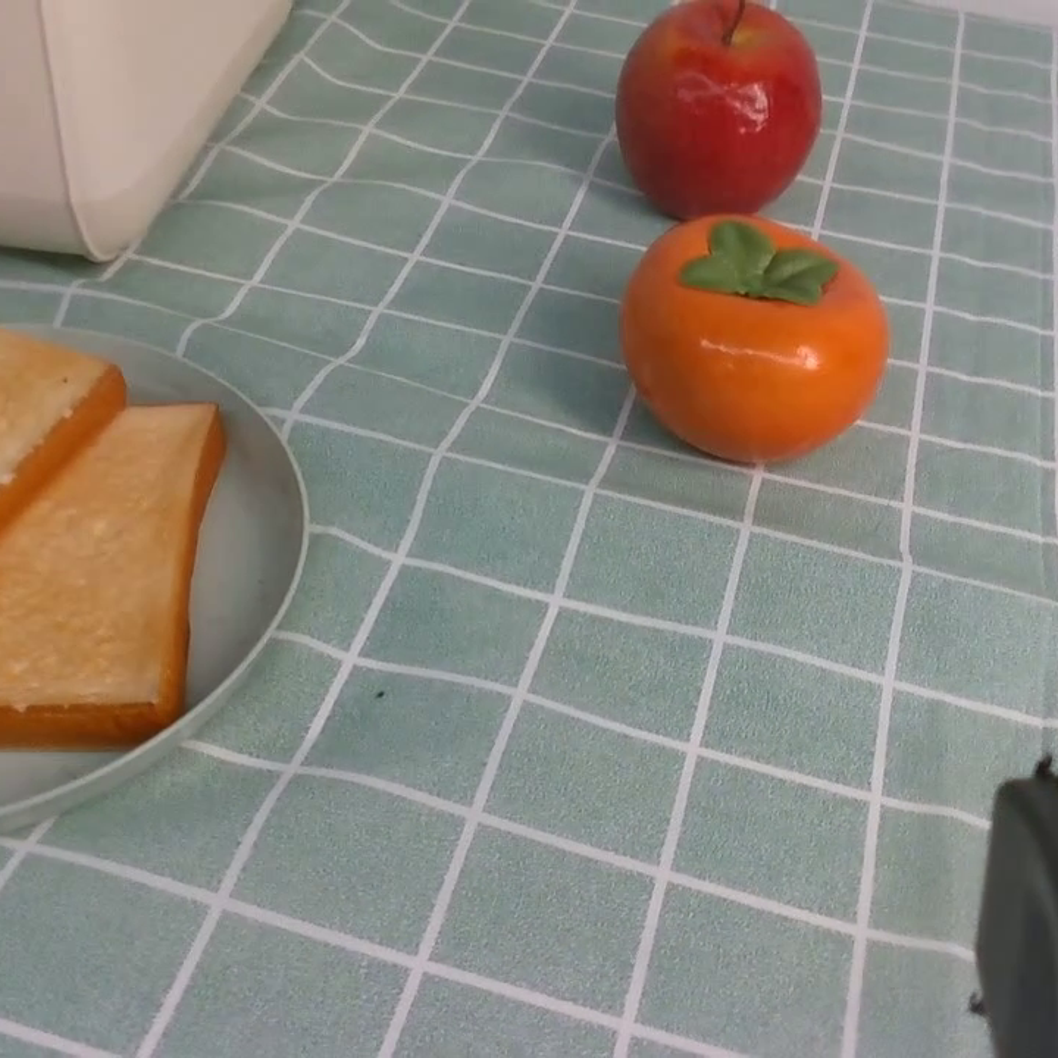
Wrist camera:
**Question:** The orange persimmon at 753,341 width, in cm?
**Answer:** 8.4 cm

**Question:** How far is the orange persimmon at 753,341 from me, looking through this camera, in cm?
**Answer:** Roughly 39.6 cm.

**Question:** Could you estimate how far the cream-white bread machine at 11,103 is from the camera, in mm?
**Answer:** I'd say 418 mm.

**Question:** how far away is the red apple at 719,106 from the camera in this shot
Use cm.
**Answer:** Roughly 49.1 cm.

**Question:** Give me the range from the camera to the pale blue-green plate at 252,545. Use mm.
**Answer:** Depth: 386 mm.

